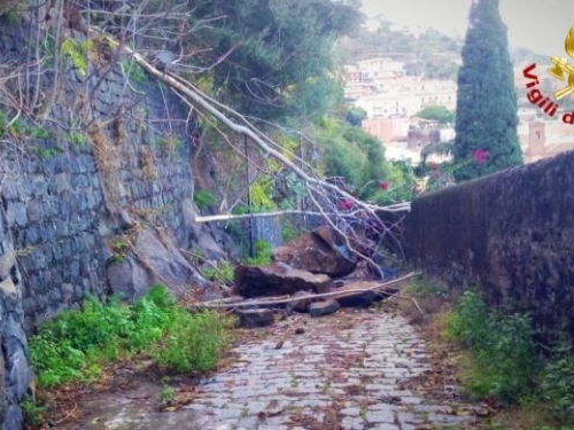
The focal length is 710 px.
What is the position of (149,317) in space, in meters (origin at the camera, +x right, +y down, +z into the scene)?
(-1.52, 1.13, 7.76)

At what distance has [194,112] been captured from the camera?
43.6ft

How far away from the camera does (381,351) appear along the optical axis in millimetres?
7182

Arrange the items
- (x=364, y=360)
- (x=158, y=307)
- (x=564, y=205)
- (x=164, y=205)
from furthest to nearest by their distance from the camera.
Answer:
(x=164, y=205), (x=158, y=307), (x=364, y=360), (x=564, y=205)

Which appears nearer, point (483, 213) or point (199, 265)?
point (483, 213)

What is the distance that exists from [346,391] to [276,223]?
13192 millimetres

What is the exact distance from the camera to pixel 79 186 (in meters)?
7.95

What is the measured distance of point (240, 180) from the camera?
630 inches

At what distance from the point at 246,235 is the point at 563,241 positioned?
34.8ft

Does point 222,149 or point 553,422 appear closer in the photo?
point 553,422

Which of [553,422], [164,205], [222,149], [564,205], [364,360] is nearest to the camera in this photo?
[553,422]

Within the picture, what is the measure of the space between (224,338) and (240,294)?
2.57 meters

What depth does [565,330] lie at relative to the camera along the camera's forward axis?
5.03 m

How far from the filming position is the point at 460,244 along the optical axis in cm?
895

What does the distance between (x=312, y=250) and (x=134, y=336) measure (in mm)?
7136

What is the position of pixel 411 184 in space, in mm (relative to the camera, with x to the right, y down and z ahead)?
(3639, -908, 20960)

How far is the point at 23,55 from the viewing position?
7.10 metres

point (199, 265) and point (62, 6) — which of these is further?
point (199, 265)

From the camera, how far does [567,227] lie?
16.7ft

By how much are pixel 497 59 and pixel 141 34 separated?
11.3 metres

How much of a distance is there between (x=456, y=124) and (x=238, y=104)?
274 inches

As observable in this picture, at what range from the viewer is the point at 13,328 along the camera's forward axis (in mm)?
4758

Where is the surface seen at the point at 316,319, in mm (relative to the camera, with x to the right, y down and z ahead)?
(399, 1434, 9754)
